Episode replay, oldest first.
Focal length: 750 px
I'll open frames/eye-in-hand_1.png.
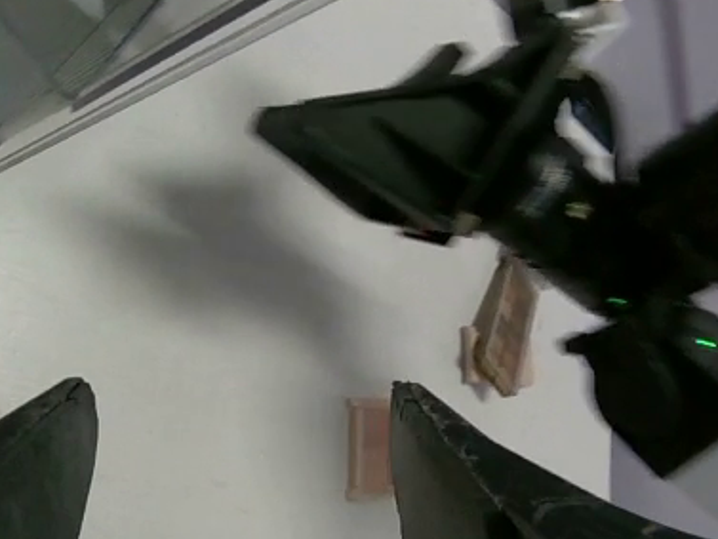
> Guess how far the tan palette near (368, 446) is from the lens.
It's roughly 512 millimetres from the lens.
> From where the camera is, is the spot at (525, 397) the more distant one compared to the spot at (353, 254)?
yep
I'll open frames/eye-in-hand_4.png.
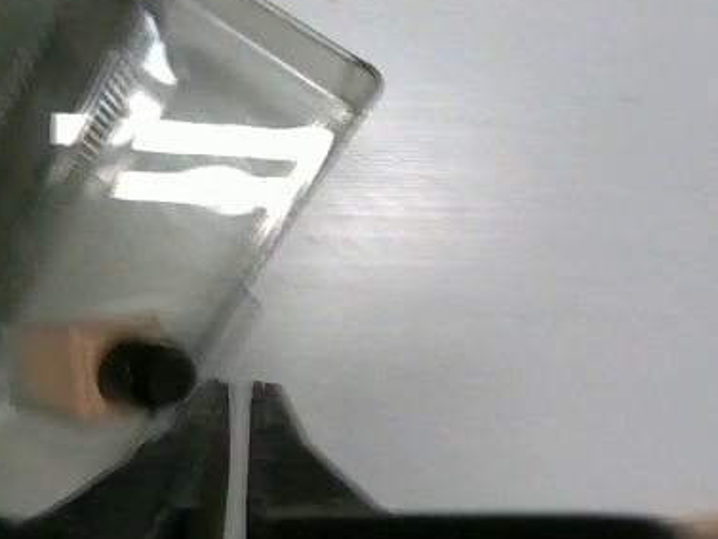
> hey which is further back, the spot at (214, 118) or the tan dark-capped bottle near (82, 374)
I think the spot at (214, 118).
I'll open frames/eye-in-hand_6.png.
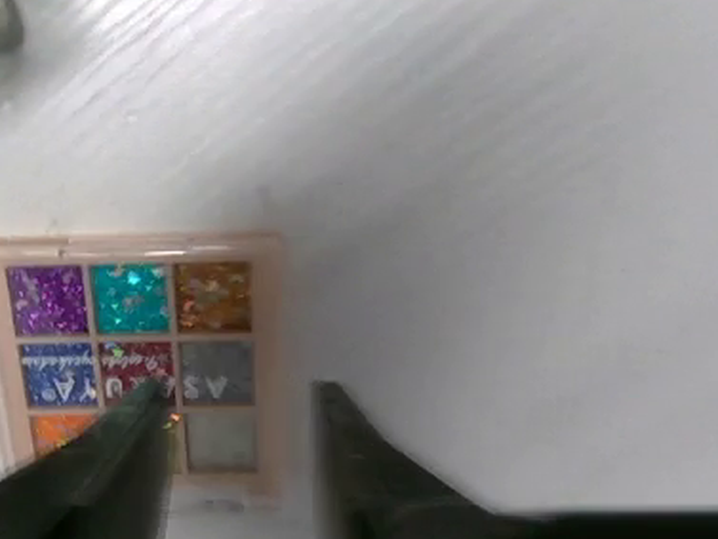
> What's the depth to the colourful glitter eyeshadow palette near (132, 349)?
175 millimetres.
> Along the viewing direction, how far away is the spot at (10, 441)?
About 180 millimetres.
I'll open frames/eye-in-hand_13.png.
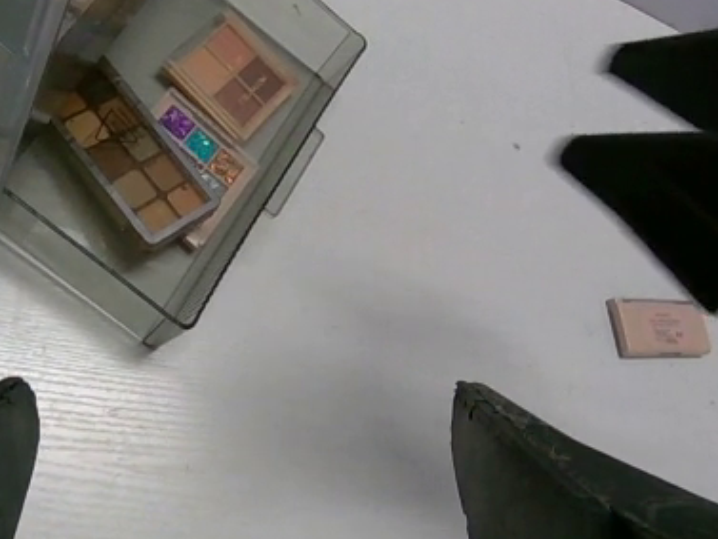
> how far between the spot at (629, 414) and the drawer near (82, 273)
I get 422 millimetres.
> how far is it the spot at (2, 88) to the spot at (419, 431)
About 321 millimetres.
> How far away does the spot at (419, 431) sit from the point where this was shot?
I'd estimate 472 millimetres.
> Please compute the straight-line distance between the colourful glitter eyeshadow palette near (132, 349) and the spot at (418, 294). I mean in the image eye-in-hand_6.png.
Just about 70 millimetres.
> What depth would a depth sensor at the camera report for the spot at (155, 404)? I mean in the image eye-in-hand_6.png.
131 millimetres from the camera.
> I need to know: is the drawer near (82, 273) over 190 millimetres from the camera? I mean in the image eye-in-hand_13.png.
yep
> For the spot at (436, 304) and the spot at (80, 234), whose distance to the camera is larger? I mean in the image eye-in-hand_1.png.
The spot at (436, 304) is farther.
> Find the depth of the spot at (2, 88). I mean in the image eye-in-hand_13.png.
Approximately 247 millimetres.
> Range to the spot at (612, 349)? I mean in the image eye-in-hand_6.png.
It's 192 millimetres away.
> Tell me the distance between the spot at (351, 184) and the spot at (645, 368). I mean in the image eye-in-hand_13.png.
Around 285 millimetres, point to point.
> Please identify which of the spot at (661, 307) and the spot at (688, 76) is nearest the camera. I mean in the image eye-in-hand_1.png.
The spot at (661, 307) is in front.
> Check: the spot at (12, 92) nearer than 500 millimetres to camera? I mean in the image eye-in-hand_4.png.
yep
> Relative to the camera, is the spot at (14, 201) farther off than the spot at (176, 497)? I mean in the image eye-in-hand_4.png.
yep
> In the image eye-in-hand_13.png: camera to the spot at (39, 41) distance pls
The spot at (39, 41) sits about 221 millimetres away.
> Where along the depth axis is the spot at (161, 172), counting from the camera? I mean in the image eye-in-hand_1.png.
The spot at (161, 172) sits about 413 millimetres away.
